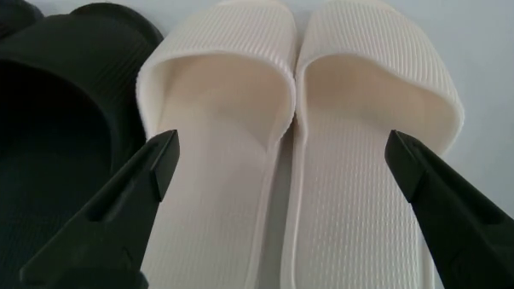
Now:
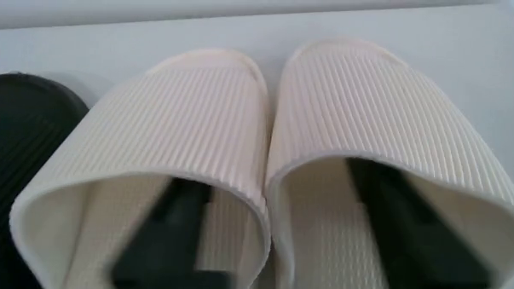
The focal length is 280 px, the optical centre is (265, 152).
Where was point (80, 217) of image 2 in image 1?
[160, 102]
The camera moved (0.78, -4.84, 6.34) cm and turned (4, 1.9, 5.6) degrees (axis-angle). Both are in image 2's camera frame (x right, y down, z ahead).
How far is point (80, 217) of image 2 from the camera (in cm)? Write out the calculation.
Match in image 1: (160, 102)
Lens distortion: small
Corrected for the turn = (160, 102) rotated by (-4, -1.9, -5.6) degrees = (147, 132)
Disparity in y = 132 - 217 = -85 px
Pixels from centre = 132 - 152 = -20 px
Depth = (focal length * move down - pixels from centre * move ahead) / disparity = (280 * (-4.84) - (-20) * 6.34) / (-85) = (-1355.2 - (-126.8)) / (-85) = -1228.4 / (-85) = 14.5 cm
